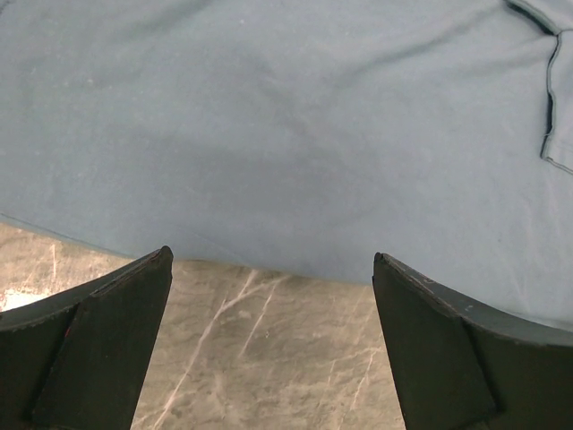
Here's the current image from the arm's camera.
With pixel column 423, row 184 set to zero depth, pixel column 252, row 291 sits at -1.8 inches.
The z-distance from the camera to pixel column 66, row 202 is 8.4 inches.
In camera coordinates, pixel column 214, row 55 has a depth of 9.5 inches.
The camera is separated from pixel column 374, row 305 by 11.2 inches.
